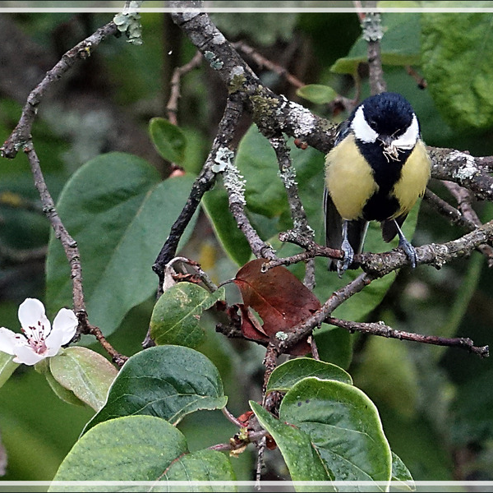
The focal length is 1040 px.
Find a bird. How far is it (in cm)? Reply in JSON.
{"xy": [373, 176], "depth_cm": 67.0}
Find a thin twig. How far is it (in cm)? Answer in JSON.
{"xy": [398, 260], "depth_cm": 57.3}
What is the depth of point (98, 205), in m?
0.743
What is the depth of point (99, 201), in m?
0.744
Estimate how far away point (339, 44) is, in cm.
89.8
